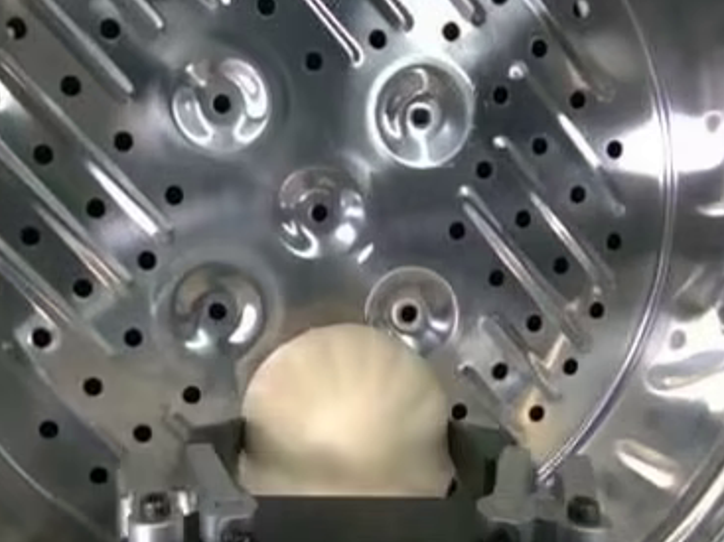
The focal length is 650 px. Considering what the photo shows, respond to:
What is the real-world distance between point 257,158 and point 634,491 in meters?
0.168

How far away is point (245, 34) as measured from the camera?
21.6 centimetres

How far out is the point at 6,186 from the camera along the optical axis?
0.650 ft

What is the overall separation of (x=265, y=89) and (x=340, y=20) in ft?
0.116

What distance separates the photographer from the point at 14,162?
0.652 feet

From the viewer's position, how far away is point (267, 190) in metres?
0.222

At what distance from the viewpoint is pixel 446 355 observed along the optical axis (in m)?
0.245

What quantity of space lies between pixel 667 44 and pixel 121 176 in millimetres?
196

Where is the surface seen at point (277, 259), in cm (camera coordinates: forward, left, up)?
(22.5, 3.0, 0.4)

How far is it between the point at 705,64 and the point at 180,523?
22.1cm

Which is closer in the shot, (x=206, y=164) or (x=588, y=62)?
(x=206, y=164)

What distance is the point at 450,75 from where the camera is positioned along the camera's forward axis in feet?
0.767

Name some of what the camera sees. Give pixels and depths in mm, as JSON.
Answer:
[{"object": "perforated tray", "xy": [75, 196], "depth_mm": 205}]

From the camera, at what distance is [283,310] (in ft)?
0.744

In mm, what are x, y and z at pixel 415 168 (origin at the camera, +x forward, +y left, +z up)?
(234, -18, 37)

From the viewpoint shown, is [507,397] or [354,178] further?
[507,397]

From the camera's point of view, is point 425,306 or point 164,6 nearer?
point 164,6

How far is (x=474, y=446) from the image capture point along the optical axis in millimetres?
206
